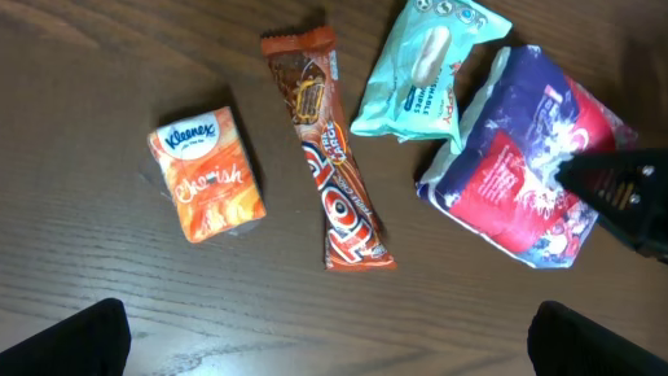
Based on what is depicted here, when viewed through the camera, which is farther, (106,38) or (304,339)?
(304,339)

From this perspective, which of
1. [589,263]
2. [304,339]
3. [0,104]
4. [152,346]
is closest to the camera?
[0,104]

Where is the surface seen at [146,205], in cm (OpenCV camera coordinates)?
(-12.5, 1.2, 27.9)

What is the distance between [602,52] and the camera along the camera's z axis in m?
0.37

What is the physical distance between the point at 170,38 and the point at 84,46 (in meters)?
0.05

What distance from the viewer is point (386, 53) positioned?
0.30 m

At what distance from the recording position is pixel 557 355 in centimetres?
8.7

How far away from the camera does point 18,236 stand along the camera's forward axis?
0.852 feet

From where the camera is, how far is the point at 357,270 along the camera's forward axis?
1.073 ft

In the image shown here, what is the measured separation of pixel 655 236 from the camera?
0.889ft

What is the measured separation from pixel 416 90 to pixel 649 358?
0.23 m

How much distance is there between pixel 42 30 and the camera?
25.1 centimetres

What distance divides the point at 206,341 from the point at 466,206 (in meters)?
0.21

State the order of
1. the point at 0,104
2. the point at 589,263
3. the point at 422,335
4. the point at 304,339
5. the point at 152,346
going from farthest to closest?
the point at 589,263
the point at 422,335
the point at 304,339
the point at 152,346
the point at 0,104

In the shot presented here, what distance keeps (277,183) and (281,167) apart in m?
0.01

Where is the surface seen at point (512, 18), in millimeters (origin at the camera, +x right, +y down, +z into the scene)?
(147, -140, 343)

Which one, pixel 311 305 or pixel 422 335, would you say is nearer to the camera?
pixel 311 305

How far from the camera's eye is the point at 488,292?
1.190 feet

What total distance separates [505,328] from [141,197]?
1.035ft

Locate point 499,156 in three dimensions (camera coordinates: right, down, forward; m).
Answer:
(0.111, -0.022, 0.284)

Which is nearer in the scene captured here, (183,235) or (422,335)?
(183,235)

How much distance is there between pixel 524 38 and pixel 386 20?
0.411ft

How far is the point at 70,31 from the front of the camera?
0.26 meters
